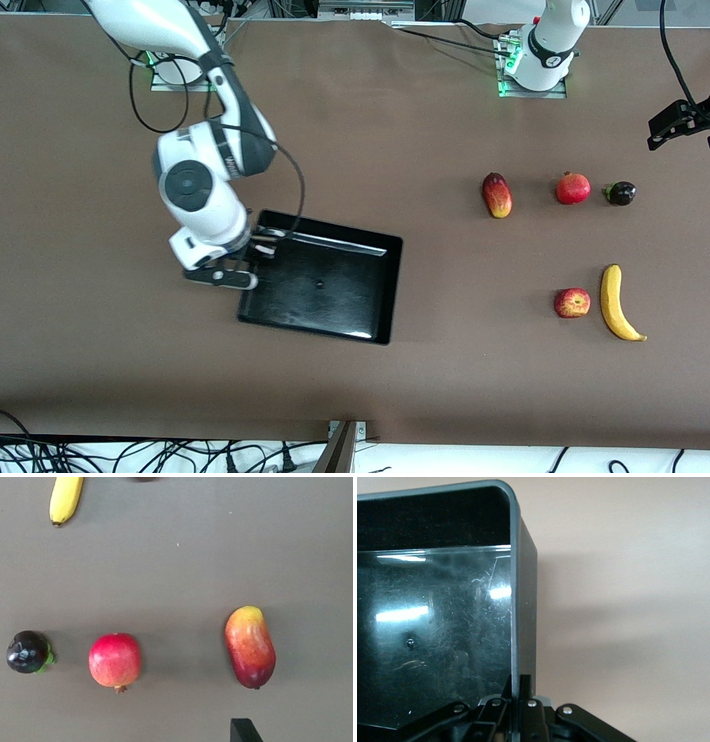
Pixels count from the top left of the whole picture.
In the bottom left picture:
How far away from the viewer does the pomegranate at (115, 660) sit?
Somewhere near 0.555 m.
The dark fruit at (28, 652) to the mango at (250, 647), how far?
Roughly 0.315 m in a straight line.
What's the camera depth reading for the dark fruit at (28, 652)?
Maybe 0.557 m.
In three-dimensional space, how far apart are the pomegranate at (115, 660) and the surface at (213, 718)?
Straight line: 0.200 m.
Distance of the surface at (194, 612) relative to the surface at (341, 695)?
Roughly 0.267 m in a straight line.
